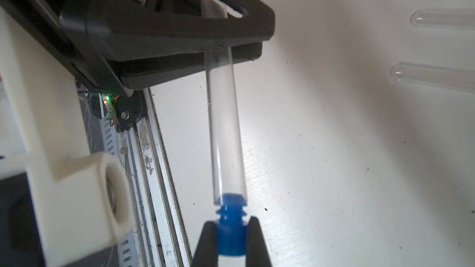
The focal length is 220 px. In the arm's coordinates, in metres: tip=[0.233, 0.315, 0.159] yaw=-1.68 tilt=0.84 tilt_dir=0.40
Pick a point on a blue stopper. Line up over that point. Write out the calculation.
Blue stopper: pixel (229, 224)
Spot straight below the gripper: (297, 196)
Offset right in the picture ≈ 0.004 m
Offset up in the picture ≈ 0.006 m, after correcting for the viewing angle (in raw pixels, the point is below the landing spot)
Picture right, in the arm's axes = (cos(yaw), sin(yaw)) = (cos(-1.68), sin(-1.68)) = (-0.109, -0.994)
Picture up, in the arm's axes = (-sin(yaw), cos(yaw)) = (0.994, -0.109)
Move = offset right × picture right + offset up × picture up = 0.004 × (-0.109, -0.994) + 0.006 × (0.994, -0.109) = (0.006, -0.005) m
Target = tip + move = (0.233, 0.315) + (0.006, -0.005) = (0.239, 0.310) m
Length of the move = √(0.006² + (-0.005)²) = 0.008 m
Lined up to begin with (within 0.02 m)? 0.008 < 0.02, so yes
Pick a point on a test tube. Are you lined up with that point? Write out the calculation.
Test tube: pixel (220, 71)
Spot straight below the gripper: (297, 196)
Offset right in the picture ≈ -0.001 m
Offset up in the picture ≈ 0.068 m
Picture right, in the arm's axes = (cos(yaw), sin(yaw)) = (cos(-1.68), sin(-1.68)) = (-0.109, -0.994)
Picture up, in the arm's axes = (-sin(yaw), cos(yaw)) = (0.994, -0.109)
Move = offset right × picture right + offset up × picture up = -0.001 × (-0.109, -0.994) + 0.068 × (0.994, -0.109) = (0.068, -0.006) m
Target = tip + move = (0.233, 0.315) + (0.068, -0.006) = (0.301, 0.309) m
Length of the move = √(0.068² + (-0.006)²) = 0.068 m
Lined up (within 0.02 m)? 0.068 ≥ 0.02, so no
